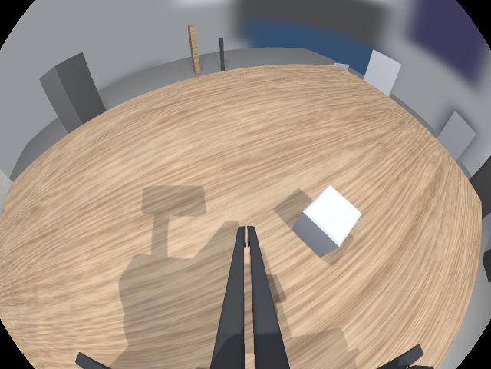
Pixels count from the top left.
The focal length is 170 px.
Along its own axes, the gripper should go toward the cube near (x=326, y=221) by 0.056 metres right and 0.007 metres up.
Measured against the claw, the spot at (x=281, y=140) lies right.
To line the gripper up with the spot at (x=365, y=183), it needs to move 0.145 metres right.
